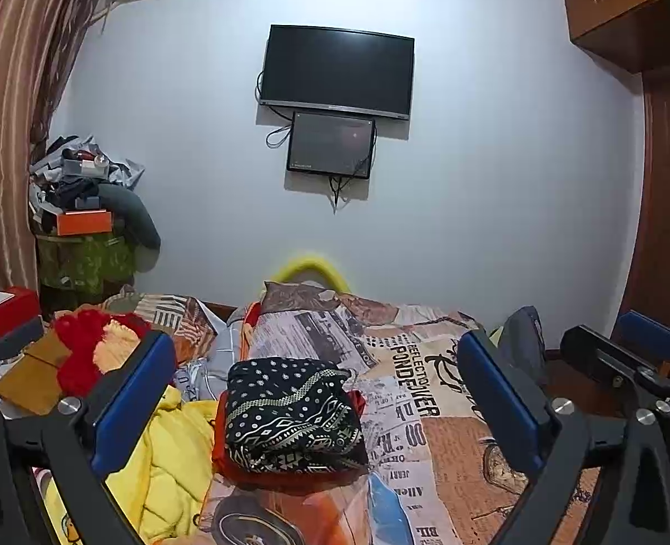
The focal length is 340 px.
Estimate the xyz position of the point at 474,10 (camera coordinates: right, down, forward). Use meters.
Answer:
(0.815, -1.419, 1.370)

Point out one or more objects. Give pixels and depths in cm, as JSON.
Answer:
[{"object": "bed", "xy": [449, 440], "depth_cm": 52.2}, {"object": "loose yellow garment", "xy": [174, 457], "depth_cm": 41.7}]

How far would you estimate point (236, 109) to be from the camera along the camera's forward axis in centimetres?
153.8

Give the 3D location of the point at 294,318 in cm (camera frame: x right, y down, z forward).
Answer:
(-10.3, 12.0, 87.2)

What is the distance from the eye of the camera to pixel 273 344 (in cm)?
79.5

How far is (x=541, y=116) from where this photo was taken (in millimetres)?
1529

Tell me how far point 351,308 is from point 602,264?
189.3 centimetres

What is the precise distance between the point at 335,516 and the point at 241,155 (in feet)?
5.244

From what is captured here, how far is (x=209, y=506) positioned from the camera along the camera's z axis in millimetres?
366

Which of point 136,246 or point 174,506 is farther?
point 136,246

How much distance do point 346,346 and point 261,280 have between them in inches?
40.08

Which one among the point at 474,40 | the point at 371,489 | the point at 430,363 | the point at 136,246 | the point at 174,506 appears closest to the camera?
the point at 174,506

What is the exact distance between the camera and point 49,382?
0.522 m

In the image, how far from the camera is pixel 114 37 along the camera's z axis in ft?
4.532

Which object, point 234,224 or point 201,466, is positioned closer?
point 201,466

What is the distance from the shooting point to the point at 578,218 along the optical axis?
66.25 inches

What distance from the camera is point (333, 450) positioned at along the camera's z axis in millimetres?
434

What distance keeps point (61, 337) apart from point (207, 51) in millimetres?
1601
